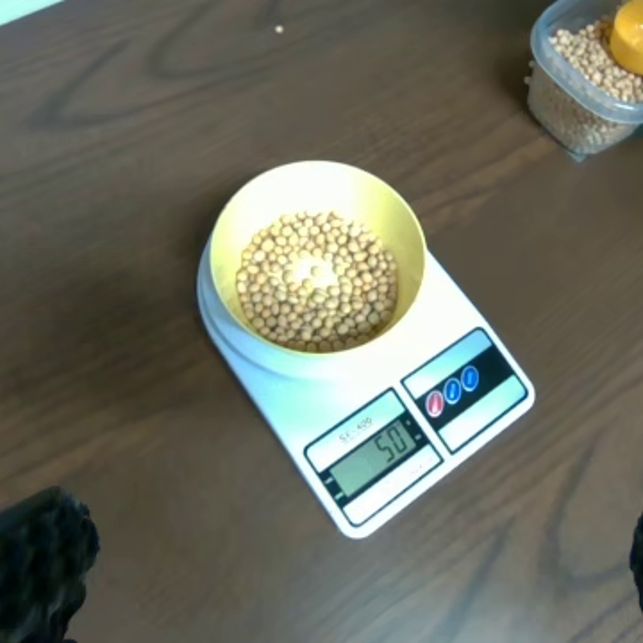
Prompt: Euclidean distance, fingertips → the pale yellow bowl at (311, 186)?
1: 0.283 meters 2: 0.028 meters 3: 0.130 meters 4: 0.060 meters
Response: 1

Prompt: In gripper-forward terms, how far away is the white scale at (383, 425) from the tips?
1: 1.195 meters 2: 0.217 meters 3: 0.384 meters 4: 0.677 meters
Response: 2

